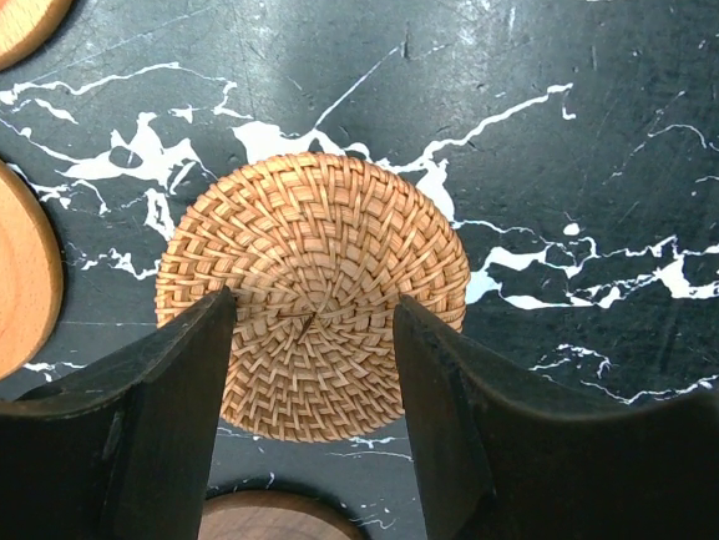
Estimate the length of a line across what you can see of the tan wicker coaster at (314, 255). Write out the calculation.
True size ≈ 9.6 cm
Edge pixels: (225, 419), (386, 171)
Size in pixels = √((386 - 225)² + (419 - 171)²) = 296 px
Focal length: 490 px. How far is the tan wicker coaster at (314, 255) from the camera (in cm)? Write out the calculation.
Distance from the camera = focal length · true size / size in pixels = 490 · 9.6 / 296 = 15.9 cm
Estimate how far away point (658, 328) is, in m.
0.16
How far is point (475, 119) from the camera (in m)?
0.14
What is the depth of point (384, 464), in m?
0.18
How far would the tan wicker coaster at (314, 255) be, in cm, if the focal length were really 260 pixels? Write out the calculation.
Distance from the camera = focal length · true size / size in pixels = 260 · 9.6 / 296 = 8.4 cm
